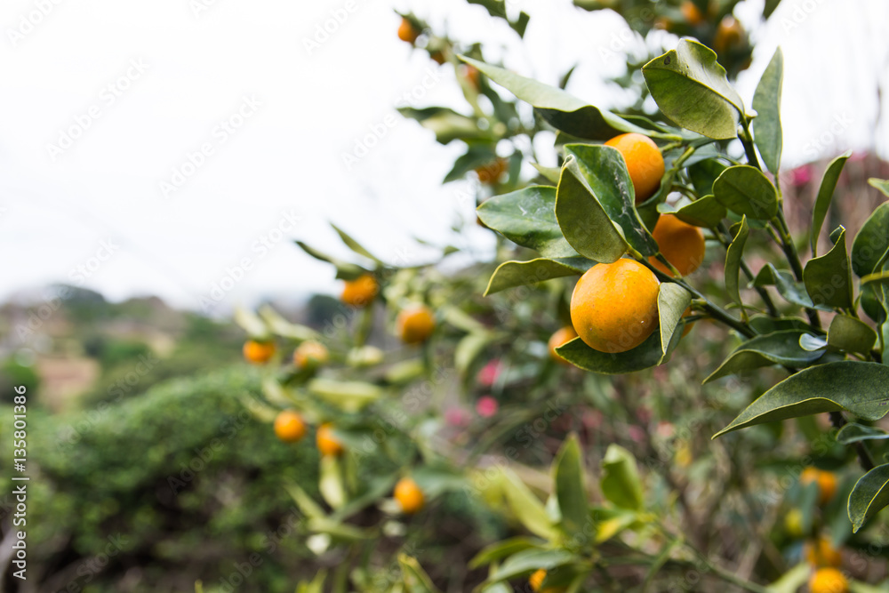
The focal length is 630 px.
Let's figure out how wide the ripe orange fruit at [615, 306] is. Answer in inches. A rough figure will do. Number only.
1
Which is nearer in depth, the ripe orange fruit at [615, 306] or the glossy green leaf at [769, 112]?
ripe orange fruit
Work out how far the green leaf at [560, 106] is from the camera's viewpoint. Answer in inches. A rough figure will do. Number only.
8
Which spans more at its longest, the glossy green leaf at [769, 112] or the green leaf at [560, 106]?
green leaf
